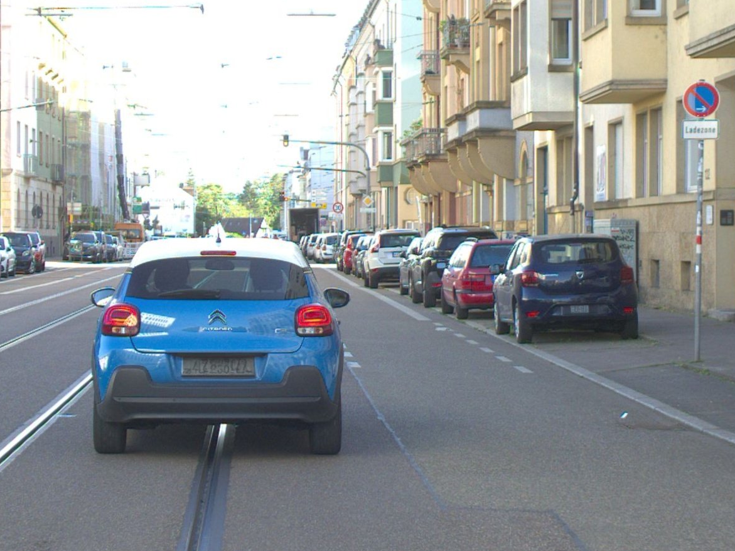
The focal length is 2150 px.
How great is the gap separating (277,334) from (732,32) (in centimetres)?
1816

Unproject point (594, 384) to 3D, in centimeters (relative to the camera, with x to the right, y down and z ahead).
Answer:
(249, 119, 2382)

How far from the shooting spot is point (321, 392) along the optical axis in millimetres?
13669

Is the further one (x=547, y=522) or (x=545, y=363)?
(x=545, y=363)

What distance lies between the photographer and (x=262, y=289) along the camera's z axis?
1384 centimetres

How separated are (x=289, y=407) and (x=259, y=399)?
0.65 ft

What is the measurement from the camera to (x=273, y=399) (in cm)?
1366

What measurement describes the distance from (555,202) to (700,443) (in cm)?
4023

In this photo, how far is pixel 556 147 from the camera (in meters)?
57.4

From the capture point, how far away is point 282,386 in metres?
13.6

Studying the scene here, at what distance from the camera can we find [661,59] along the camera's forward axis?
3913 centimetres

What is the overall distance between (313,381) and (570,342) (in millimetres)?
17993

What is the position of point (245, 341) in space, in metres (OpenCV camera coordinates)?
(-0.78, 0.41, 13.70)

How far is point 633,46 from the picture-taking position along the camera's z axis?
39116 millimetres

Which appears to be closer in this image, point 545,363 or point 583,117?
point 545,363

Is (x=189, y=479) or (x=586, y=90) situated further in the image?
(x=586, y=90)

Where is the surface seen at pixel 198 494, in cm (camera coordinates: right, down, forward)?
(-104, 134, 1325)

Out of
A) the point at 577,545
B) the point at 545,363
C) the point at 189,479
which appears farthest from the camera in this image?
the point at 545,363

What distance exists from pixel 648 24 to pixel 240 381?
26.6 metres

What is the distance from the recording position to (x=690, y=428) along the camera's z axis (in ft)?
61.9

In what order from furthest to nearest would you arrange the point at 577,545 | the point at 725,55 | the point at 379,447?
the point at 725,55 > the point at 379,447 > the point at 577,545

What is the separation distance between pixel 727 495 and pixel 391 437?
3910mm

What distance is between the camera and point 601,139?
162 feet
